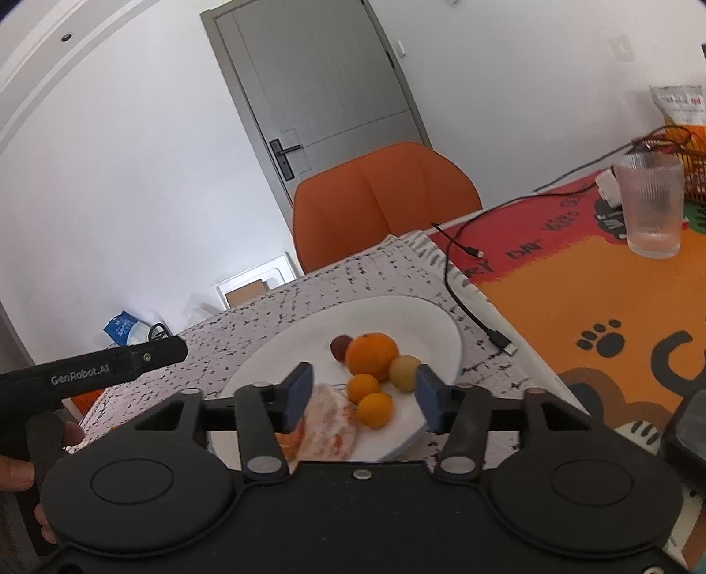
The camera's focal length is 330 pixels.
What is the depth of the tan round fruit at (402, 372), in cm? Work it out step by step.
Real size ≈ 2.6 cm
Opposite edges: (399, 390), (407, 355)
Size in pixels = √((407 - 399)² + (390 - 355)²) = 36 px
Distance = focal length · real size / size in pixels = 330 · 2.6 / 36 = 23.8 cm
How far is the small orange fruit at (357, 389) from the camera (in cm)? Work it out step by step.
Real size ≈ 2.4 cm
Opposite edges: (347, 395), (376, 379)
Size in pixels = √((376 - 347)² + (395 - 379)²) = 33 px
Distance = focal length · real size / size in pixels = 330 · 2.4 / 33 = 24.0 cm
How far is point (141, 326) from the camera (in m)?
1.73
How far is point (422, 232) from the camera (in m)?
0.53
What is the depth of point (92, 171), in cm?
140.2
